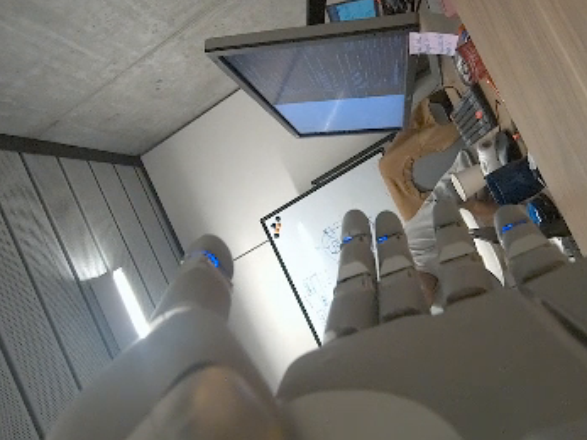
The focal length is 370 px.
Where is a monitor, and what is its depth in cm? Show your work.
Pixel: (327, 75)
Edge pixels: (244, 91), (415, 70)
Apparent span = sqrt((415 - 244)^2 + (91 - 70)^2) = 172 px
Physical span: about 36.6 cm
Distance = focal length * physical span / apparent span = 370 * 36.6 / 172 = 78.7 cm
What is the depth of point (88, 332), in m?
1.602
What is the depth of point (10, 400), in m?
1.224
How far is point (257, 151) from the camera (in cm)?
242.5
